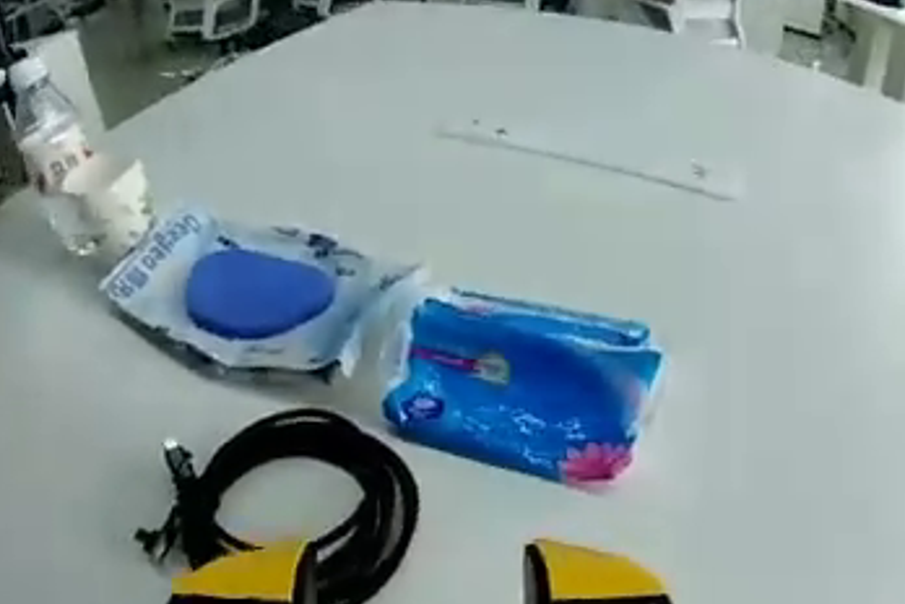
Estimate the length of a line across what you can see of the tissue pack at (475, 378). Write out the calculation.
True span ~ 13.5 cm
Endpoints: (380, 359), (645, 412)
Span in the image = sqrt((645 - 380)**2 + (412 - 359)**2) = 270 px
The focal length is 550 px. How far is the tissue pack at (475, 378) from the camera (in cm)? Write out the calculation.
Depth = focal length * true span / span in the image = 550 * 13.5 / 270 = 27.5 cm
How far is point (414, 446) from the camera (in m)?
0.263
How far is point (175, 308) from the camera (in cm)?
34.6
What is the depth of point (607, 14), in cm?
210.9
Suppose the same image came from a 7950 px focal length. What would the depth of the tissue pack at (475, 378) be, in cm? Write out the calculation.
Depth = focal length * true span / span in the image = 7950 * 13.5 / 270 = 397.5 cm
